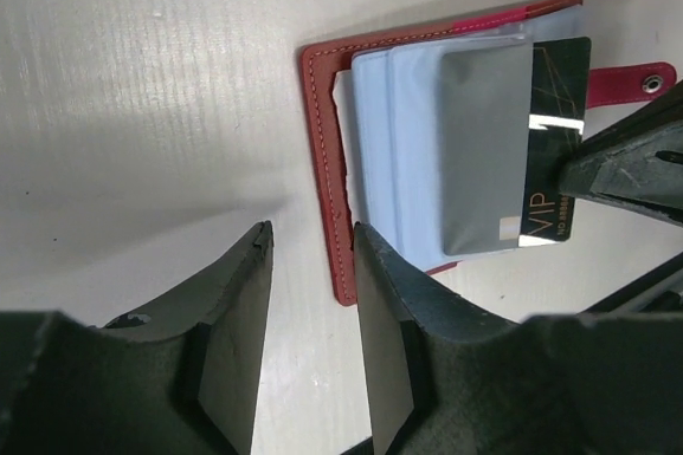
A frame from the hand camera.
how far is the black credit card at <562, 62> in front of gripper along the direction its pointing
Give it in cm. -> 5.8 cm in the pointing direction.
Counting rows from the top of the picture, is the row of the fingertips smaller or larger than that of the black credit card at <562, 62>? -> The row number is larger for the fingertips.
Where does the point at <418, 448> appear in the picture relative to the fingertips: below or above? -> In the picture, the point at <418, 448> is below the fingertips.
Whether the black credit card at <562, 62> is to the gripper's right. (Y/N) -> Y.
